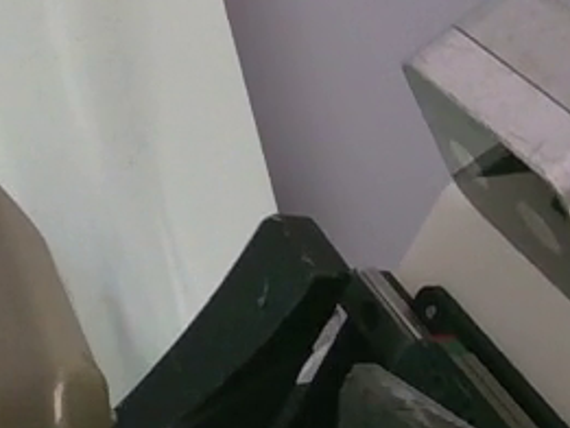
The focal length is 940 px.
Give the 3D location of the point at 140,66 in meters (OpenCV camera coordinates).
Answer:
(-0.110, -0.110, 0.702)

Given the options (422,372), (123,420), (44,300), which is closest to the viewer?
(44,300)

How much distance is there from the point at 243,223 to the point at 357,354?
1.987ft

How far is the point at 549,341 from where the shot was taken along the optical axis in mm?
167

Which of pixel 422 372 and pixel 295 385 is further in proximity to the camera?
pixel 295 385

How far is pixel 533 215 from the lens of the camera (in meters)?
0.151

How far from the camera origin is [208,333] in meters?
0.192

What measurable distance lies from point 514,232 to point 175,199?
0.560m

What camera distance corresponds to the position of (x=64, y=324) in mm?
108

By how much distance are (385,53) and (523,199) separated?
715mm

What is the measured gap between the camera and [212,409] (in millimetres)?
188

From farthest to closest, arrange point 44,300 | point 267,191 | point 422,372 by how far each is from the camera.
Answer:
point 267,191
point 422,372
point 44,300

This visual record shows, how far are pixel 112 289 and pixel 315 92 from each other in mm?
336

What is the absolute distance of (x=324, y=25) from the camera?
2.839ft

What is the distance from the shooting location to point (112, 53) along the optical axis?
672 millimetres

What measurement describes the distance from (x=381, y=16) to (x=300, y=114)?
11.4 cm

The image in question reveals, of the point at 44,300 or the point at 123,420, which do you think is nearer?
the point at 44,300

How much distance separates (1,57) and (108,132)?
4.27 inches

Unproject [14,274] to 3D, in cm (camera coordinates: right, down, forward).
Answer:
(-3.2, 0.7, 10.9)

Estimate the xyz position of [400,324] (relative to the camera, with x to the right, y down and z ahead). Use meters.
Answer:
(0.021, 0.021, 0.184)

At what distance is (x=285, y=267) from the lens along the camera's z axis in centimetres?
18.8

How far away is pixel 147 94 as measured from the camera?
0.703 m
